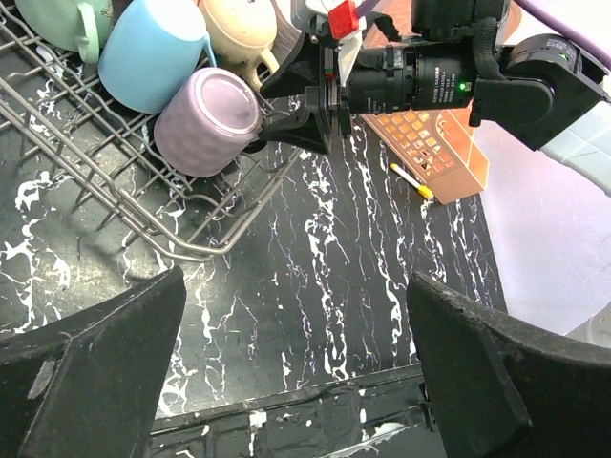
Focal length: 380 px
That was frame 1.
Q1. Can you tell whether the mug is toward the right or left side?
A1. left

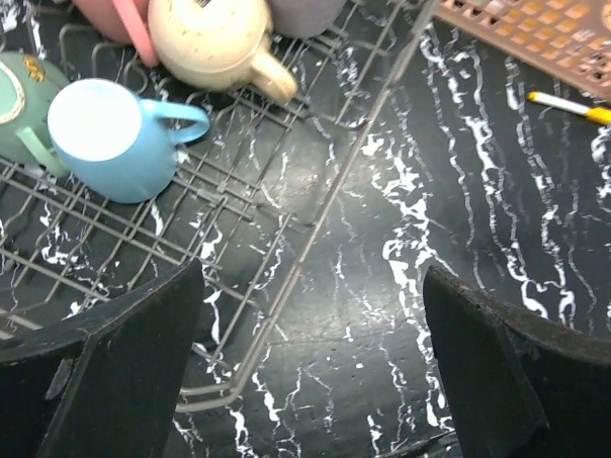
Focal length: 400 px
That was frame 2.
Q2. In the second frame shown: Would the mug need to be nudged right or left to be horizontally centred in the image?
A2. right

